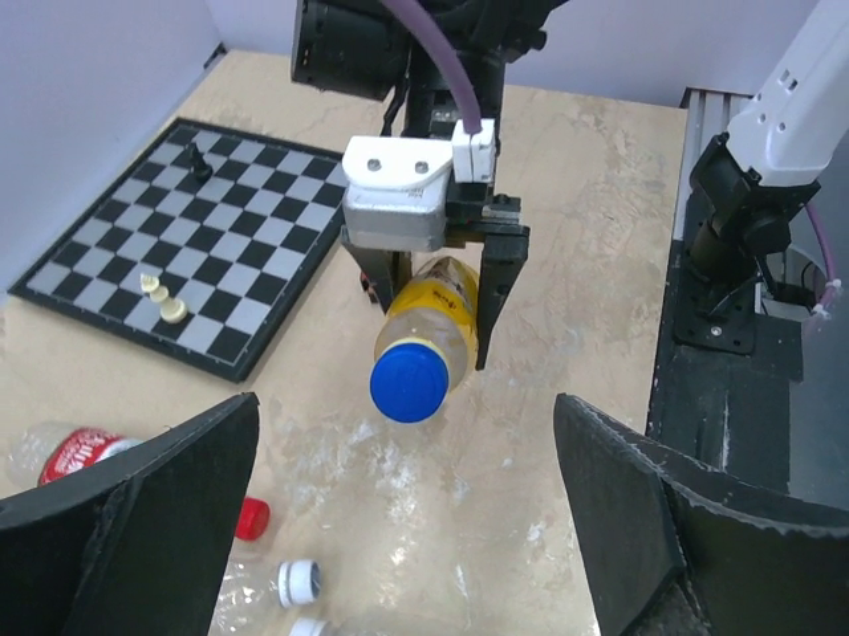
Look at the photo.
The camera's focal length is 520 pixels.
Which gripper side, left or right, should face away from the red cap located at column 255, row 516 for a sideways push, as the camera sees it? right
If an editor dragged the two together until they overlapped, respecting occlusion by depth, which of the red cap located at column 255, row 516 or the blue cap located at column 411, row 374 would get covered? the red cap
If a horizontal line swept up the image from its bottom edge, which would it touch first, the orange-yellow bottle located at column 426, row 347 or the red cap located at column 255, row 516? the red cap
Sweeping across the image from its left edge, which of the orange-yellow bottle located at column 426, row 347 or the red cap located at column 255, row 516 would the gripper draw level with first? the red cap
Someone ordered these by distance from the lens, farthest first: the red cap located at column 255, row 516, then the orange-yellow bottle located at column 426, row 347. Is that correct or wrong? correct
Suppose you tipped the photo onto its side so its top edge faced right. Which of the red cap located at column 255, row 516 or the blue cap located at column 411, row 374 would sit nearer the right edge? the blue cap
